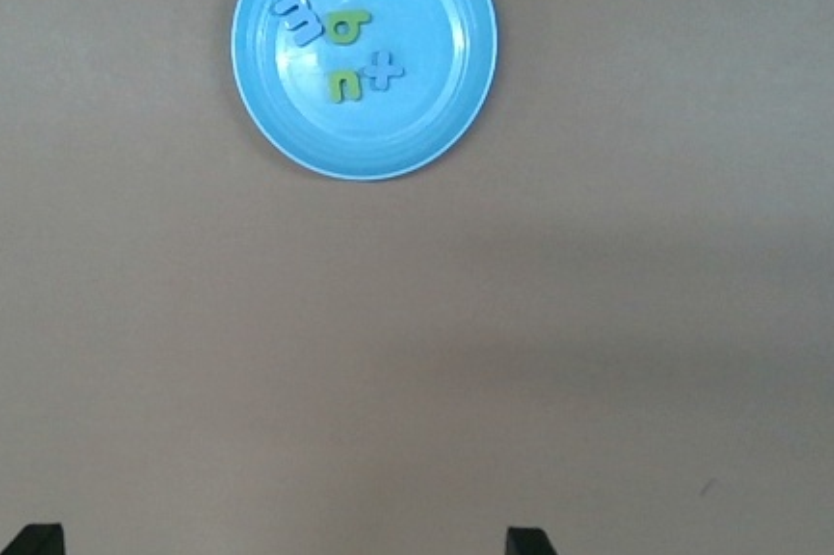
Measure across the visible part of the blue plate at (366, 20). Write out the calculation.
Real size: about 19.8 cm
Edges: (232, 42), (495, 42)
Size in the image = 495 - 232 = 263 px
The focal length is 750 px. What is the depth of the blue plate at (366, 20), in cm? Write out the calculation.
Distance = focal length * real size / size in the image = 750 * 19.8 / 263 = 56.5 cm
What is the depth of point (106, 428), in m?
0.654
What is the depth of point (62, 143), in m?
0.604
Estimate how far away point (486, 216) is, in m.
0.608
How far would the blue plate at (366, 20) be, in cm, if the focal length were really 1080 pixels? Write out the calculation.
Distance = focal length * real size / size in the image = 1080 * 19.8 / 263 = 81.3 cm
